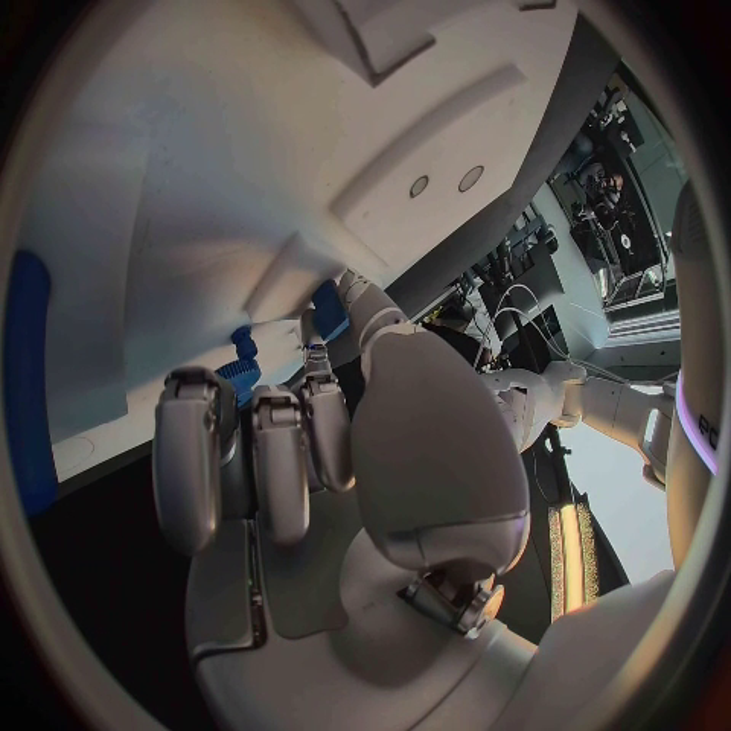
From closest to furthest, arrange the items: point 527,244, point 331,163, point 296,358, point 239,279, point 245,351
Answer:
point 331,163 < point 239,279 < point 245,351 < point 296,358 < point 527,244

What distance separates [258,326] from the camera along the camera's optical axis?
5.20 inches

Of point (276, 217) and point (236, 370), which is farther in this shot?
point (236, 370)

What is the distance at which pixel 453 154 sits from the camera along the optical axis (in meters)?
0.08

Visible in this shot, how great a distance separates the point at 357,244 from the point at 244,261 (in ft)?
0.23

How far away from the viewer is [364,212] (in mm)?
88

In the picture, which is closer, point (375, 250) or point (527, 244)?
point (375, 250)

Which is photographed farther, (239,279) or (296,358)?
(296,358)

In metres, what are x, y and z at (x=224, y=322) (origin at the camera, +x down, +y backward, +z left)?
(-0.020, -0.101, 0.076)

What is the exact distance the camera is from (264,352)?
176mm

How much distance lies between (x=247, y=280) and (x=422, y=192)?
0.330 feet

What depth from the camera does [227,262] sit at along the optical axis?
71 millimetres

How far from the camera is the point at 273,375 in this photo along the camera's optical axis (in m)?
0.26

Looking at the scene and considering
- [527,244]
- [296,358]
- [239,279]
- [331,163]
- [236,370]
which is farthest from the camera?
[527,244]

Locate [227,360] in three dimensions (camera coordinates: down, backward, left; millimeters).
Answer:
(-3, -139, 101)

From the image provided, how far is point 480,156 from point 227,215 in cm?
13.5

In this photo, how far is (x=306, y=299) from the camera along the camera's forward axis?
12.9cm

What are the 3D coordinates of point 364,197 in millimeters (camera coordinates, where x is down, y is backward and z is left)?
(-60, -80, -2)

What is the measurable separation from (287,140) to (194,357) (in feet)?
0.36

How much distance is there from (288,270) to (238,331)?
53 mm

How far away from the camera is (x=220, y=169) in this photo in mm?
41

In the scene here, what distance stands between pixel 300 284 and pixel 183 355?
78mm

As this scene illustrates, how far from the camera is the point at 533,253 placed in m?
0.97
